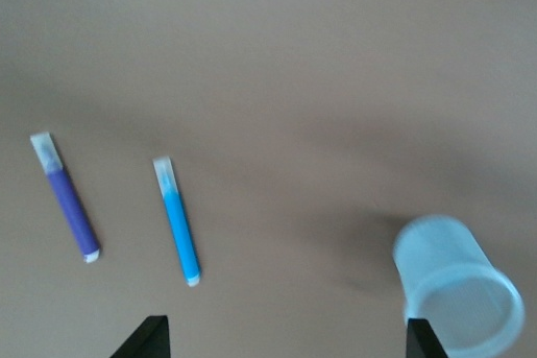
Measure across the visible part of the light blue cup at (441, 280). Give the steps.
Real size ≈ 13.1 cm
Endpoints: (402, 232), (500, 352)
Size in pixels = sqrt((500 - 402)^2 + (352 - 232)^2) = 155 px
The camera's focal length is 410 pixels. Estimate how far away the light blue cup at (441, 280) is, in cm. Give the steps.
Distance = focal length * real size / size in pixels = 410 * 13.1 / 155 = 34.7 cm
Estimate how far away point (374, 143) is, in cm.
36.9
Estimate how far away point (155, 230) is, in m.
0.407
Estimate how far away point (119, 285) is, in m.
0.432
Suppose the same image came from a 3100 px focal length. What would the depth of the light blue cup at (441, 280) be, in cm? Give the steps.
Distance = focal length * real size / size in pixels = 3100 * 13.1 / 155 = 262.0 cm
